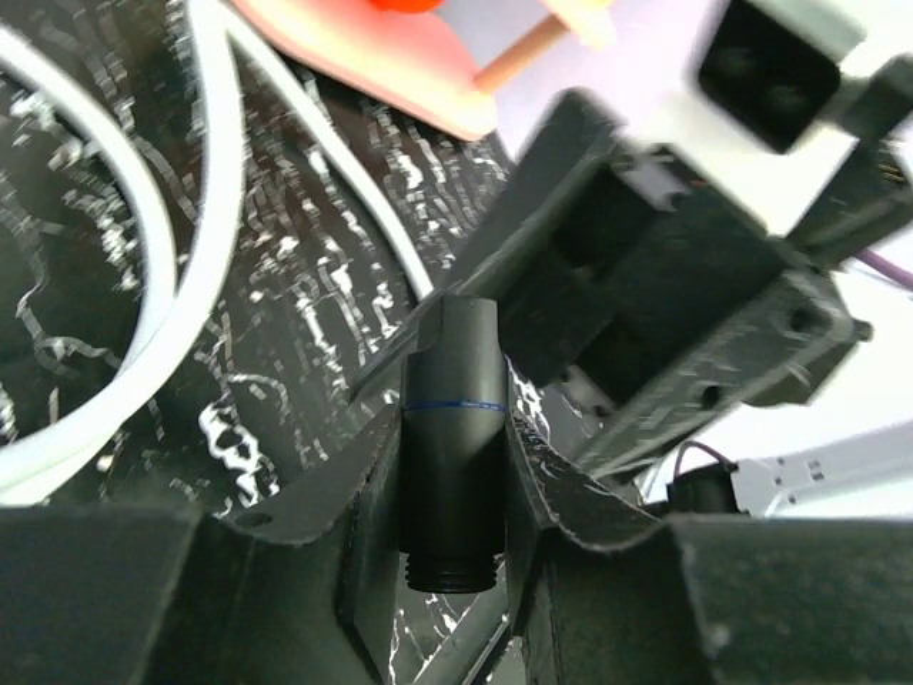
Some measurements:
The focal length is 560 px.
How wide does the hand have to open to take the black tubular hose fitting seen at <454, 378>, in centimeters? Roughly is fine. 2 cm.
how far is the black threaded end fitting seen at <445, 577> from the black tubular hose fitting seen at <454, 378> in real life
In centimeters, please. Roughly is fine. 4 cm.
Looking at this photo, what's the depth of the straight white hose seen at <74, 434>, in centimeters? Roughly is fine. 20 cm.
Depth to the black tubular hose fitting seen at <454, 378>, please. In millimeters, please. 122 mm.
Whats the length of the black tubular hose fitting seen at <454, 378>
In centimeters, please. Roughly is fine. 6 cm.
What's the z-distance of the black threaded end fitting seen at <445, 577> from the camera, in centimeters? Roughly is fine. 11 cm.
